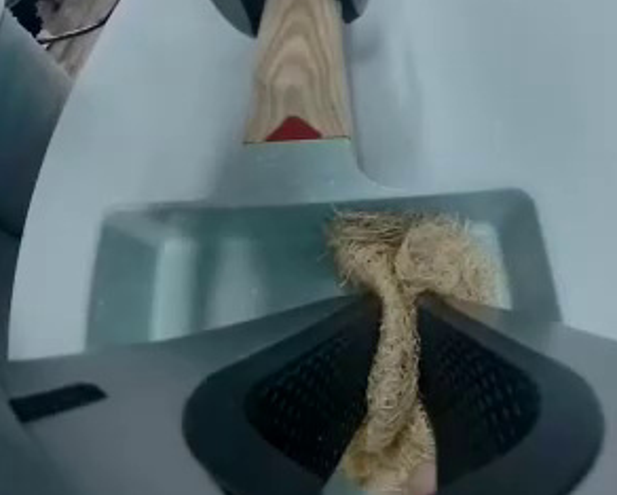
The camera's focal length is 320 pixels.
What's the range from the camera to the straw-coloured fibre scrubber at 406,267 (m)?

~0.116 meters

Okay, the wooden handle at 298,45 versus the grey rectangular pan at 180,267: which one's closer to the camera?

the wooden handle

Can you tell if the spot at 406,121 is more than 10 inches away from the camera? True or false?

false

